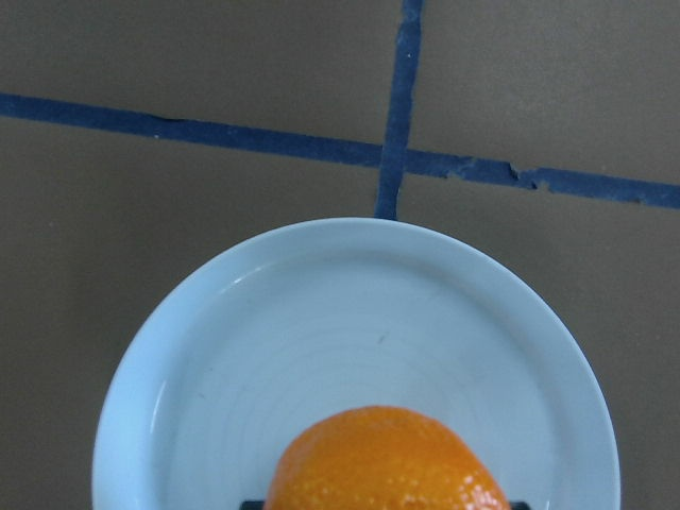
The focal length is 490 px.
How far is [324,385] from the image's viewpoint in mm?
192

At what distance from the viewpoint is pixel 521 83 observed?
20.3cm

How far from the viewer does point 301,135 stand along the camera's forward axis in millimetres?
206

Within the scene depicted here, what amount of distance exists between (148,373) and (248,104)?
0.380 feet

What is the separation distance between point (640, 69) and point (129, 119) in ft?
0.706

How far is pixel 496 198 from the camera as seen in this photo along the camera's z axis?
200mm

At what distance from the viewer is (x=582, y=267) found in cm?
19.7

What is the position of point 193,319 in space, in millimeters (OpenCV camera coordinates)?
(-56, 26, 189)

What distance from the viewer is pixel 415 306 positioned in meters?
0.193

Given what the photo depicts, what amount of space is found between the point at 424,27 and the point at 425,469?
0.171 m

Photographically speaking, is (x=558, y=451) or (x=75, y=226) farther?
(x=75, y=226)

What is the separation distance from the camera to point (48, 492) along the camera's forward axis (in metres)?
0.201

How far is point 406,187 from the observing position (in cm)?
20.2

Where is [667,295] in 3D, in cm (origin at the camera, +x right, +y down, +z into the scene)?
(13.1, 1.7, 19.5)

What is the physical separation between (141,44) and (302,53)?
7.0cm

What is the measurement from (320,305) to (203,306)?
0.045 m

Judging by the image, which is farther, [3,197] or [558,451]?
[3,197]

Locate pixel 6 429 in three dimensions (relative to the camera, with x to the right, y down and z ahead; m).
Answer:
(-0.139, 0.074, 0.203)

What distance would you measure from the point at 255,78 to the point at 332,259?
8.5 cm

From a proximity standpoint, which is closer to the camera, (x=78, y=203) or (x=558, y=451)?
(x=558, y=451)

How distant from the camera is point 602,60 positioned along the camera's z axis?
203mm
